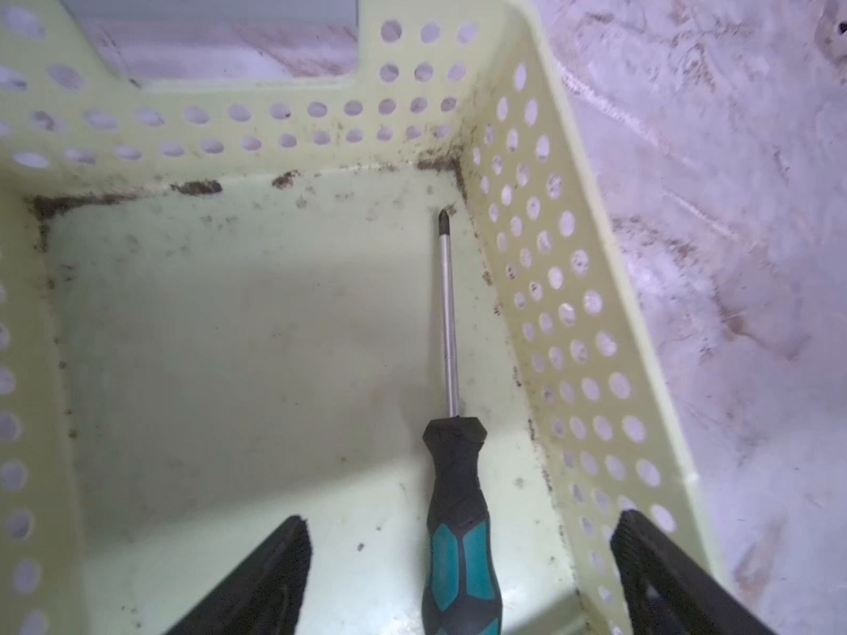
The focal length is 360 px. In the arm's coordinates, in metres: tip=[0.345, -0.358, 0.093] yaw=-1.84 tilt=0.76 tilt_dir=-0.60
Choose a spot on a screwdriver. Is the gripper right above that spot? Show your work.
Screwdriver: at (458, 495)
Going straight down, the gripper lands at: (413, 489)
Gap right in the image ≈ 0.017 m
Gap up in the image ≈ -0.001 m
Image right, in the arm's axes = (cos(yaw), sin(yaw)) = (cos(-1.84), sin(-1.84)) = (-0.266, -0.964)
Image up, in the arm's axes = (-sin(yaw), cos(yaw)) = (0.964, -0.266)
Move = gap right · image right + gap up · image up = 0.017 · (-0.266, -0.964) + (-0.001) · (0.964, -0.266) = (-0.005, -0.016) m
Target = tip + move = (0.345, -0.358) + (-0.005, -0.016) = (0.340, -0.374) m
Distance to move = √((-0.005)² + (-0.016)²) = 0.017 m
Lined up (within 0.02 m)? 0.017 < 0.02, so yes
